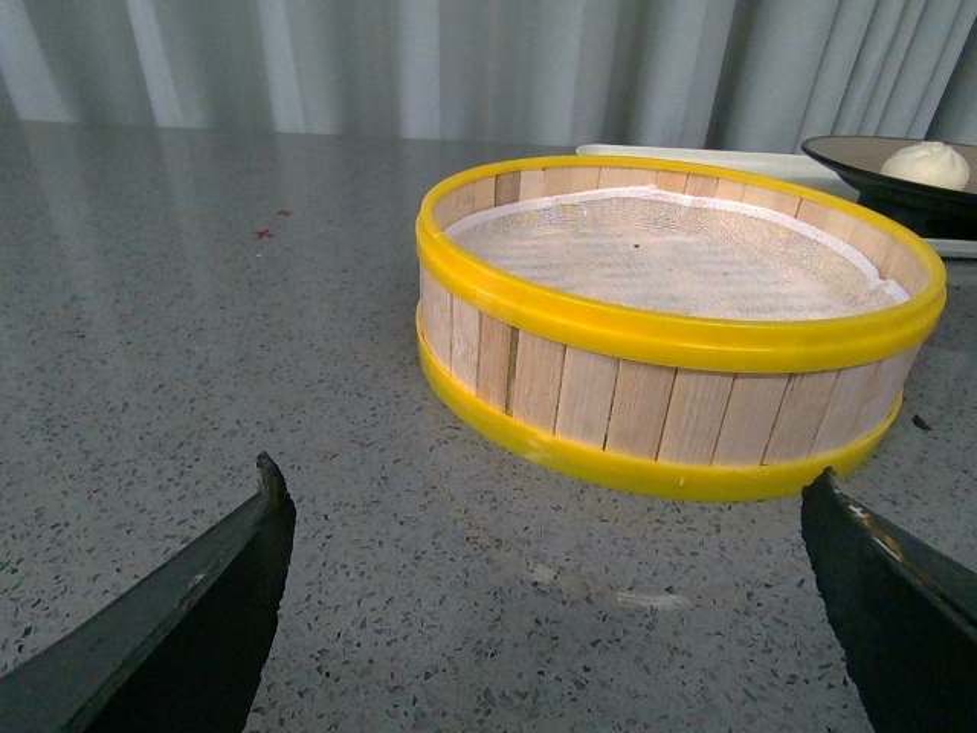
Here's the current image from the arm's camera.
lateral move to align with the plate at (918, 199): Right by 273 millimeters
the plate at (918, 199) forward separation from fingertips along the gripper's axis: 322 millimeters
